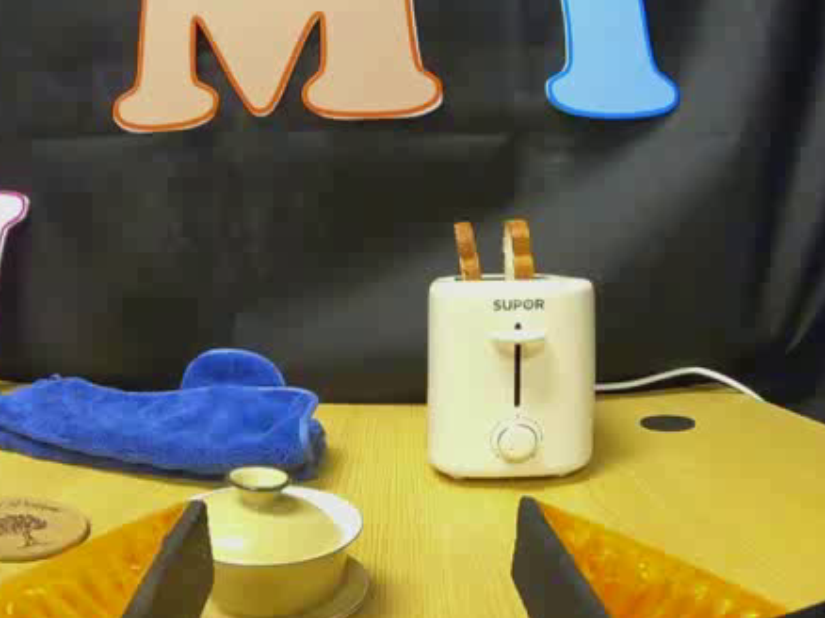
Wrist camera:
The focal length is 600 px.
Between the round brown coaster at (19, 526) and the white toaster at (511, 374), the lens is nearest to the round brown coaster.
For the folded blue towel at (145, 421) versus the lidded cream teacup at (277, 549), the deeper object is the folded blue towel.
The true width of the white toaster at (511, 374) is 12.9 cm.
